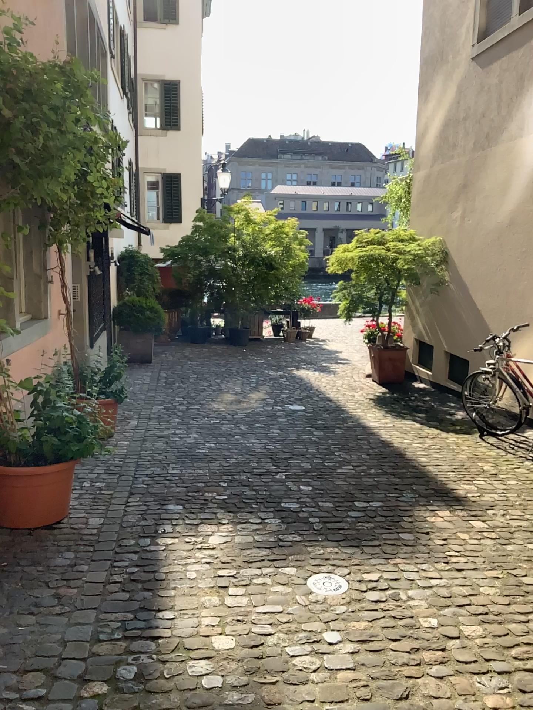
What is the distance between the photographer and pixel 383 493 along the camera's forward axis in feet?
13.2

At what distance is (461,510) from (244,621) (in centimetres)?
190

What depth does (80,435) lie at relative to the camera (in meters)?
3.47

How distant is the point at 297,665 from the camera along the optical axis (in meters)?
2.14

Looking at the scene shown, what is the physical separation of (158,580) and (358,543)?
1093mm

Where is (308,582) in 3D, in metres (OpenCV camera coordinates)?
(0.19, 1.06, 2.74)

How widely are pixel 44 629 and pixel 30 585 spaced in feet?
1.29

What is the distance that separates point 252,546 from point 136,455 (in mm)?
1847

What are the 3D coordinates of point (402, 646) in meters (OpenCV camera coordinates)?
(0.52, 1.13, 2.29)

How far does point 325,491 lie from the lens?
4031 mm

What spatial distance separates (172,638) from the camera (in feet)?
7.48

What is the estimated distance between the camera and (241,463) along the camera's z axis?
4.58 m

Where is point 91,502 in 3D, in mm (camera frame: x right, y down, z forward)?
(-1090, 924, 3682)

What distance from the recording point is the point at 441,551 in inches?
123

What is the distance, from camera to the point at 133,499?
374cm

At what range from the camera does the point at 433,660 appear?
7.25 ft
